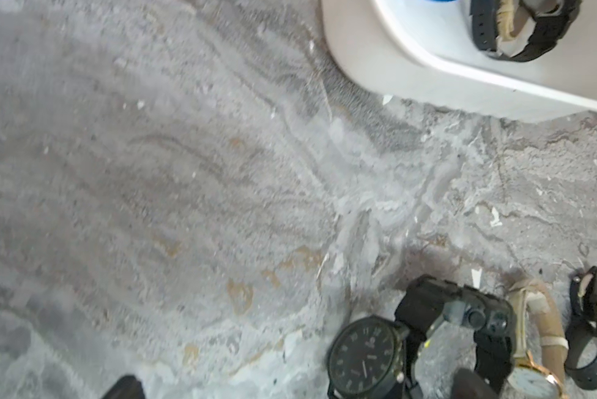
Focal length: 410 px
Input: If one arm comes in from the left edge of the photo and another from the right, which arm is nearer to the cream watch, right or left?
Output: right
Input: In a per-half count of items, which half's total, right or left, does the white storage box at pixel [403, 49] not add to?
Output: left
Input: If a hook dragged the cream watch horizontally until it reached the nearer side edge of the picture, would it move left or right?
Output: right
